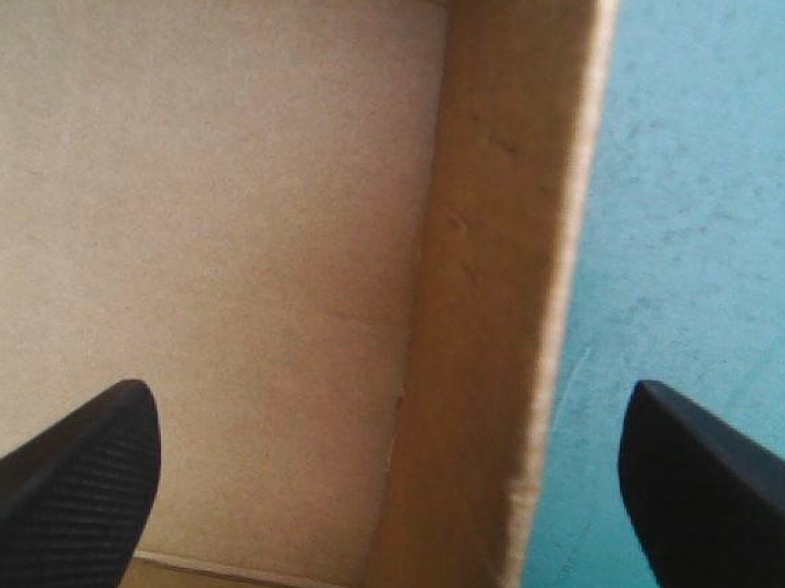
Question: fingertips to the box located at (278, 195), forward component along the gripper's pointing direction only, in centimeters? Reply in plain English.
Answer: The remaining forward travel before the fingers are even with the box located at (278, 195) is 7.8 cm.

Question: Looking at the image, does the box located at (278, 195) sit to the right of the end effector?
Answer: no

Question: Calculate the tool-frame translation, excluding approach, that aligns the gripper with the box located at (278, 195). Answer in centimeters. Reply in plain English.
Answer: To center the box located at (278, 195) on the tool axis, the gripper moves 3.0 cm left and 2.2 cm up.

